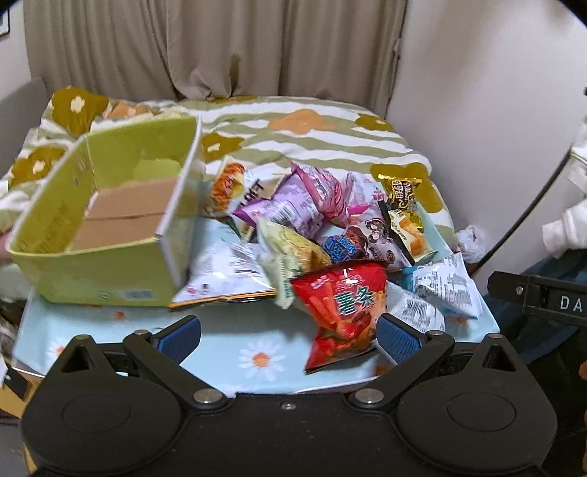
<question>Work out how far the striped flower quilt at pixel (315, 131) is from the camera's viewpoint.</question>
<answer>1029 mm</answer>
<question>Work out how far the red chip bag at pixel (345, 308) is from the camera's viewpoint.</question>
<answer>269 mm</answer>
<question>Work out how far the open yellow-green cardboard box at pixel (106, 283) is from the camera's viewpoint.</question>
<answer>265 mm</answer>
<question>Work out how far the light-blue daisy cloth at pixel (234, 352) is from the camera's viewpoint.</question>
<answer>304 mm</answer>
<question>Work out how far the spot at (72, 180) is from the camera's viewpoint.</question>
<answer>361 mm</answer>
